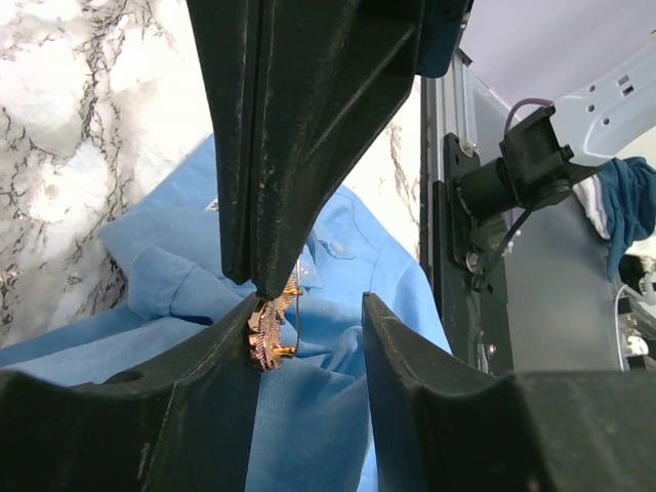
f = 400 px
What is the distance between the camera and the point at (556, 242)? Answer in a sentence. Measured from the camera, the point at (556, 242) is 67 centimetres away.
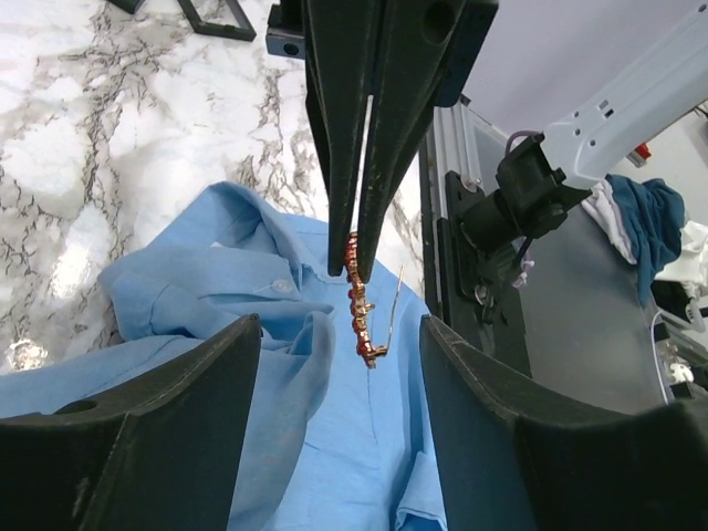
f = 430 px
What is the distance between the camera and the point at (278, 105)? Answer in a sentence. Measured from the camera, the point at (278, 105) is 45 centimetres away.
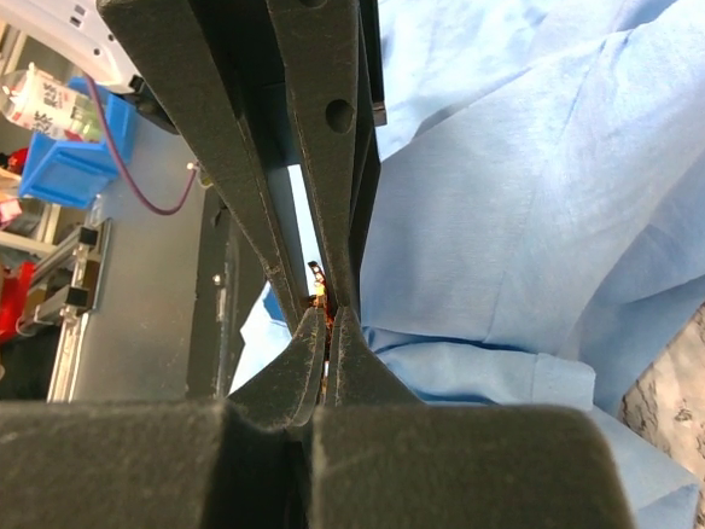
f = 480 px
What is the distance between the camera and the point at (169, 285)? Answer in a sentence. Measured from the camera, the point at (169, 285) is 59 centimetres away.
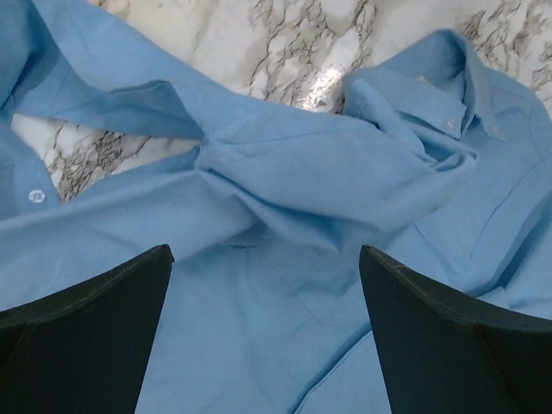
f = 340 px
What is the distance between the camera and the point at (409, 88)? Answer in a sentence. Measured from the camera, the point at (409, 88) is 27 centimetres away.
